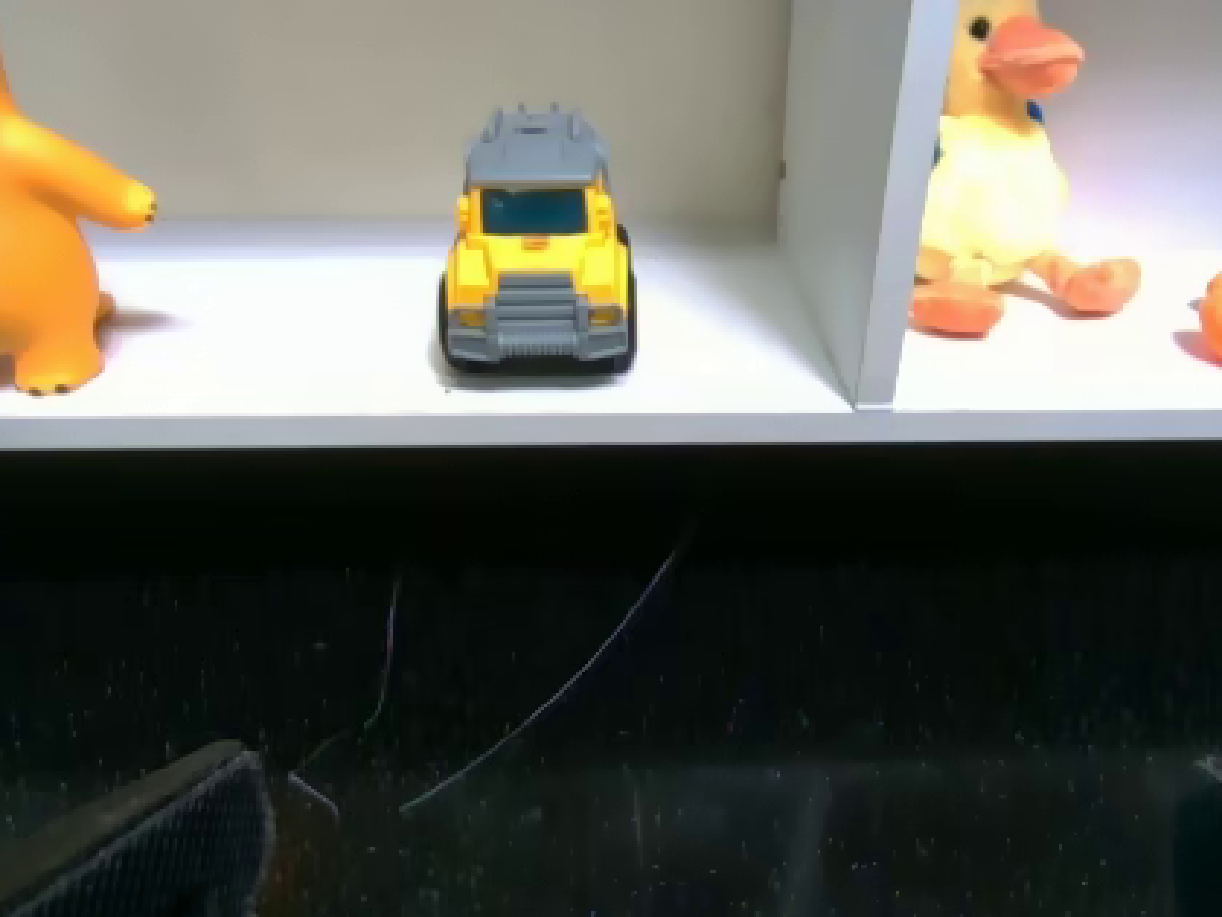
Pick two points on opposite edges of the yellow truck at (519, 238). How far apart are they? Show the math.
Actual size ~ 5.1 cm
Endpoints: (458, 238), (627, 238)
Size in the image = 627 - 458 = 169 px
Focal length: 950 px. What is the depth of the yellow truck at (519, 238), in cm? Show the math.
Depth = focal length * actual size / size in the image = 950 * 5.1 / 169 = 28.7 cm
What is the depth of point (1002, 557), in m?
0.40
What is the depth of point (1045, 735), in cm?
31.3
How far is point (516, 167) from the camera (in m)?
0.28
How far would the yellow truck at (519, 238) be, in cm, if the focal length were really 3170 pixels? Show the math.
Depth = focal length * actual size / size in the image = 3170 * 5.1 / 169 = 95.7 cm
